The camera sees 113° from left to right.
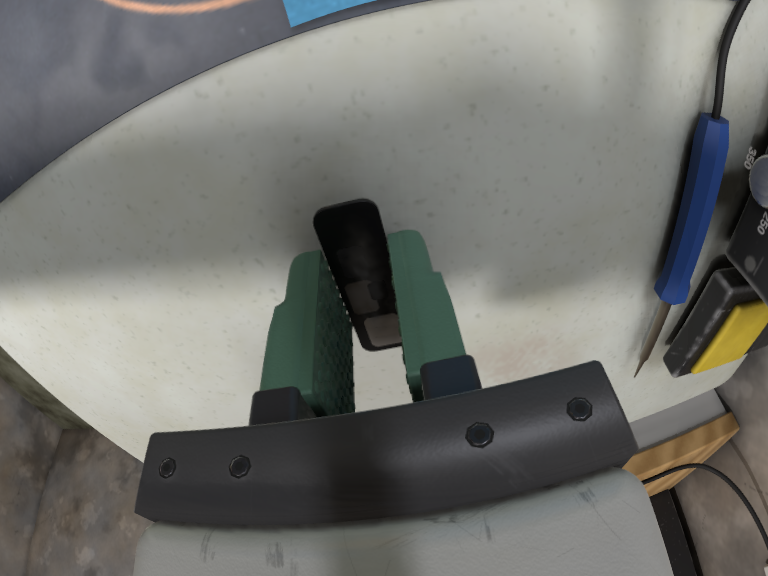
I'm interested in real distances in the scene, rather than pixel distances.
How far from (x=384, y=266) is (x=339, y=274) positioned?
0.049ft

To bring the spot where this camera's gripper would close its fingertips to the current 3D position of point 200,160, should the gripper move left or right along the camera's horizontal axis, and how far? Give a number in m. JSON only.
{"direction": "left", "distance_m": 0.060}

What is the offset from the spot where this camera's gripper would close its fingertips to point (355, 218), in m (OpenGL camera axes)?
(-0.003, 0.019, 0.020)

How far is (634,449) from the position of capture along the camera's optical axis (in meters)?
0.050

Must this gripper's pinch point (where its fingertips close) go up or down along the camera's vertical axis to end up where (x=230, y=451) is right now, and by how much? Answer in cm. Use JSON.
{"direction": "down", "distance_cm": 3.2}

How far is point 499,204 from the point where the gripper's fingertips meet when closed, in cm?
6.2

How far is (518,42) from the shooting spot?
0.337 ft

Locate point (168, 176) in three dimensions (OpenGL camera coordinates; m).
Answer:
(-0.080, 0.041, -0.125)

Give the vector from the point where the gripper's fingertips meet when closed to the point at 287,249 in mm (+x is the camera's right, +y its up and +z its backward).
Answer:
(-33, 14, -22)

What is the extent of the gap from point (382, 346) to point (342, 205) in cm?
6.5

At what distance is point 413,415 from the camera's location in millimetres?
65

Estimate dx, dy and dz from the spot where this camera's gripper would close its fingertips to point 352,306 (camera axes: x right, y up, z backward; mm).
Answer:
(-6, -8, -5)

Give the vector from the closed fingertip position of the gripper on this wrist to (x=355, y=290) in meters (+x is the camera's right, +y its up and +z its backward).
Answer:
(-0.004, -0.002, 0.001)

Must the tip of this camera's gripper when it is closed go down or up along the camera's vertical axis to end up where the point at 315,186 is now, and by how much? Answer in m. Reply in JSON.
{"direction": "up", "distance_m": 0.035}

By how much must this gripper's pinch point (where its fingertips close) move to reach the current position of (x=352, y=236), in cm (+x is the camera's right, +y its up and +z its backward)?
(-0.4, 1.4, 1.5)

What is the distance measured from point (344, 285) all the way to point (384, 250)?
0.019 metres

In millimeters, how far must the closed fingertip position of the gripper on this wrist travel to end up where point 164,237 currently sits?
88

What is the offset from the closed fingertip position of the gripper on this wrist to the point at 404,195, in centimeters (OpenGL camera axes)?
(1.3, 3.3, -0.9)

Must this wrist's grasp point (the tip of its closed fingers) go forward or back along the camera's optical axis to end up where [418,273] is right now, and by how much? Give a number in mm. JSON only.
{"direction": "back", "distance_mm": 31}

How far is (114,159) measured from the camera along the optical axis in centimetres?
11.6
